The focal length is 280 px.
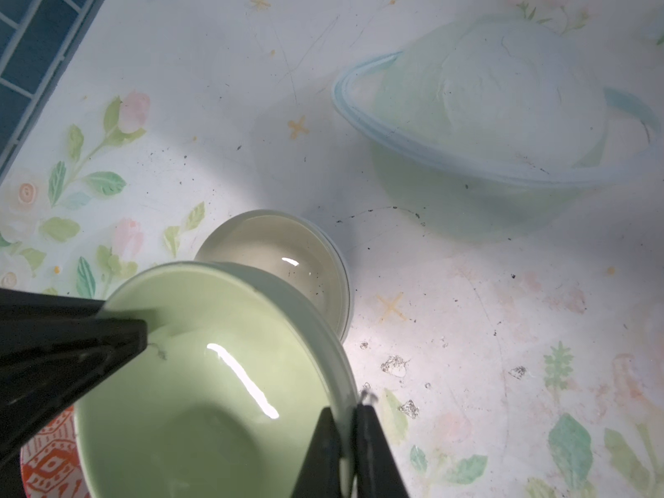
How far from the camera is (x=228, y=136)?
29.9 cm

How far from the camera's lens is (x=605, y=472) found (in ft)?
0.689

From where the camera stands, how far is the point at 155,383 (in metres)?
0.126

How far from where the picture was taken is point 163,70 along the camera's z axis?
32.1 centimetres

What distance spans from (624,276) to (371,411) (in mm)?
263

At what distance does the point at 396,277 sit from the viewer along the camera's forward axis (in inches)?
9.97

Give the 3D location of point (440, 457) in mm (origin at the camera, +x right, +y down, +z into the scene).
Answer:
(93, 166, 232)

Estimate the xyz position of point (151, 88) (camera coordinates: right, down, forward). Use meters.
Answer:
(-0.201, -0.167, 0.322)

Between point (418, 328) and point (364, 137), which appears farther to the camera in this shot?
point (364, 137)

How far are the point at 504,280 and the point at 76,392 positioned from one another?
27.7cm

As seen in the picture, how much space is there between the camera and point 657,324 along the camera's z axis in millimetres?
213

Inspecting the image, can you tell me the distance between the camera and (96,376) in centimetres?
10.6

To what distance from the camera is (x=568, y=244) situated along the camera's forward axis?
0.231m

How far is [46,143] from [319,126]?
0.331 metres

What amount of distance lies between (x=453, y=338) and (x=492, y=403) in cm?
5.8

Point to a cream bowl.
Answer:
[287,254]

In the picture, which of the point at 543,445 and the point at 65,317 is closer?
the point at 65,317

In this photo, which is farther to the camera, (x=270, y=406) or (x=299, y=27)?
(x=299, y=27)
